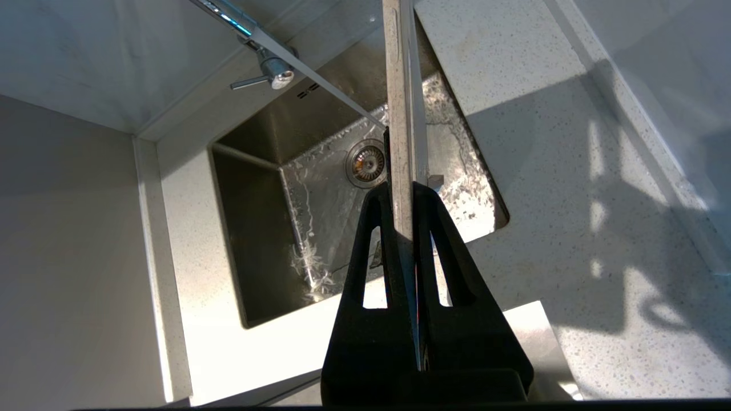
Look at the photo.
> Guess how far point 703,296 is from the lens. [m]
0.382m
> Checking: how far is point 247,103 from my camera right now? [m]
0.797m
> Which one is deeper in the image, point 242,379 or point 235,68?
Point 235,68
> For point 175,335 and point 92,387, which is farther from the camera?
Point 175,335
